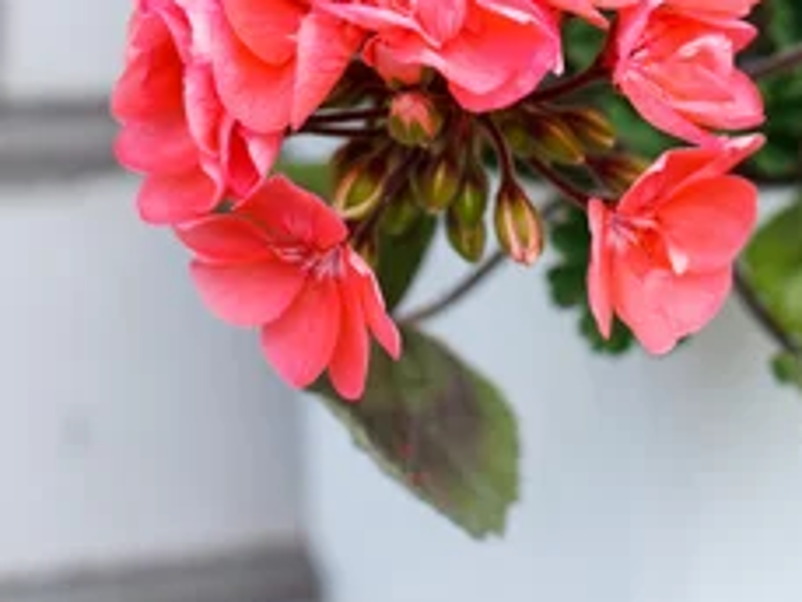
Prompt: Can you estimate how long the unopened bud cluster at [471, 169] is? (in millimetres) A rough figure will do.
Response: 45mm

